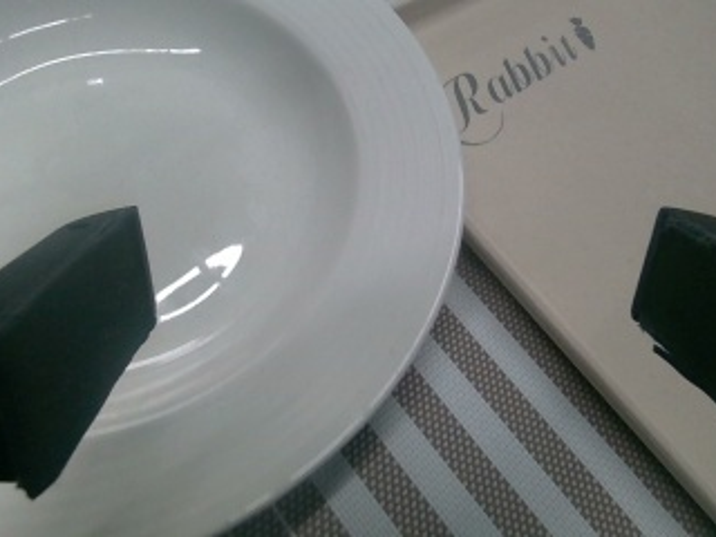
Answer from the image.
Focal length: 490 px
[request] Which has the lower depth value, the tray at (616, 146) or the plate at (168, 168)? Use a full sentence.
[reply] Comparing how far the tray at (616, 146) and the plate at (168, 168) are from the camera, the nearer is the plate.
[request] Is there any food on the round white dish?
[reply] No, the part of the dish in view is empty.
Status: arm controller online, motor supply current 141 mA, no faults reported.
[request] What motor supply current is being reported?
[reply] 141 mA
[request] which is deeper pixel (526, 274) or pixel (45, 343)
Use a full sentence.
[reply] Ranking pixel (526, 274) and pixel (45, 343) by depth, the farther comes out as pixel (526, 274).
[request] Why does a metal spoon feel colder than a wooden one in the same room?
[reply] Metal conducts heat away from your hand faster than wood does.
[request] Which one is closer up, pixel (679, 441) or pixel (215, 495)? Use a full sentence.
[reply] For pixel (679, 441) versus pixel (215, 495), closer to the camera is pixel (215, 495).
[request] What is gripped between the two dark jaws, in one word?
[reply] Nothing
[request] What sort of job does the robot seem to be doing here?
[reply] It seems to be arranging or picking up tableware, though the exact step isn't clear.
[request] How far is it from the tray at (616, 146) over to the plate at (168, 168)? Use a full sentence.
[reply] The vector from the tray at (616, 146) to the plate at (168, 168) has a length of 174 mm.
